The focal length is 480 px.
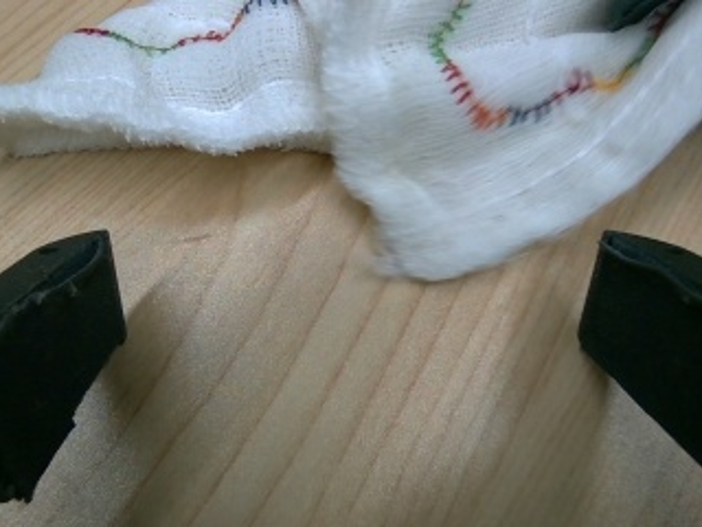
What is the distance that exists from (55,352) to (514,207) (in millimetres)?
87

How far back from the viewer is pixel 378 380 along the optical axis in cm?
9.3

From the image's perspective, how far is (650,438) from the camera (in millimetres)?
93

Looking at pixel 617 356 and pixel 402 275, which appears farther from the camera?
pixel 402 275

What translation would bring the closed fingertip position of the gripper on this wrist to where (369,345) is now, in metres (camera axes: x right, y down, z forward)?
(0.002, 0.014, -0.016)

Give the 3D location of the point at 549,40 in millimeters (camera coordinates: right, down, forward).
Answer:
(41, -47, 102)

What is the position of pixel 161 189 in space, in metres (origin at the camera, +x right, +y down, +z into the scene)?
(-0.043, -0.017, 0.106)

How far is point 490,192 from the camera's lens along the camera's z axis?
0.101 meters

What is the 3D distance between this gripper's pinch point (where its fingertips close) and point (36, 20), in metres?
0.111

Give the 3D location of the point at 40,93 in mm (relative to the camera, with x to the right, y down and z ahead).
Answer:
(-62, -34, 90)

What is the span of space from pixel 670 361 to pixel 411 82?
0.065 m

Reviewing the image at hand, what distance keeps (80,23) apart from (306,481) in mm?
129

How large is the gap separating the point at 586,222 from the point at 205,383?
8.9 cm

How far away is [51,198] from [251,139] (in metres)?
0.048

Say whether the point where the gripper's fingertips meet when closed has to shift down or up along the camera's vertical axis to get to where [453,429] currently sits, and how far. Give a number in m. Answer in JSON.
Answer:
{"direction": "down", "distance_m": 0.029}

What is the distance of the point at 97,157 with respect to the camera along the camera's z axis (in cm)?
10.8

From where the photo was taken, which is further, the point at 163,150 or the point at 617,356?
the point at 163,150

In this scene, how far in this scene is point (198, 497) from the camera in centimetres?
8.3

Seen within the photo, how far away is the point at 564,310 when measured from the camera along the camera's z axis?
0.102 metres

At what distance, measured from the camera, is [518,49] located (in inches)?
3.98

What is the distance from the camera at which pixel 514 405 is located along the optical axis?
9.3cm

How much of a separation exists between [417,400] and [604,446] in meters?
0.035

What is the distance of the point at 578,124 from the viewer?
0.332ft

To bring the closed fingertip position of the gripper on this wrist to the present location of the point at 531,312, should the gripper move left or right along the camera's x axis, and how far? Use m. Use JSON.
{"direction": "right", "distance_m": 0.035}
